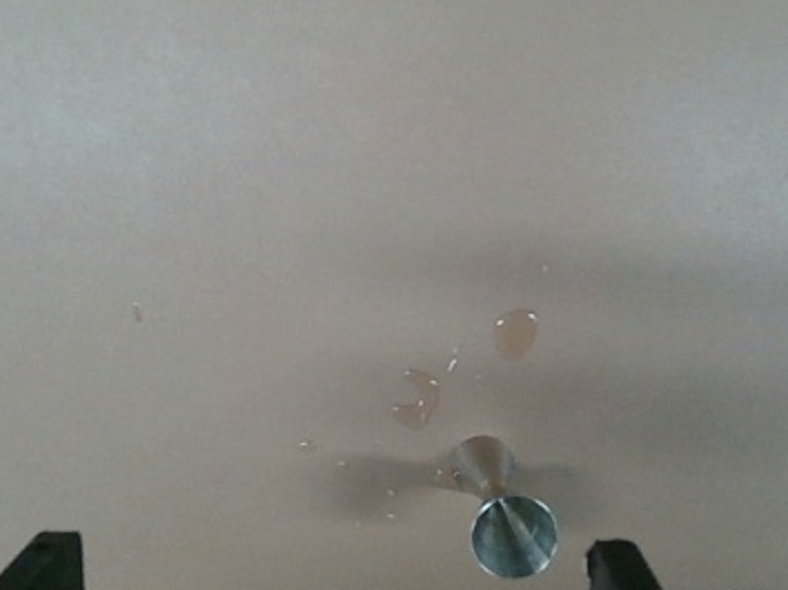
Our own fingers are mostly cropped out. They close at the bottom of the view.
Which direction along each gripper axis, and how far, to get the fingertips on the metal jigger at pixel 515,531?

right 7.8cm, then down 11.7cm, then forward 30.5cm

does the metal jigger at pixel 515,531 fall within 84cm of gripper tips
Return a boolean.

true

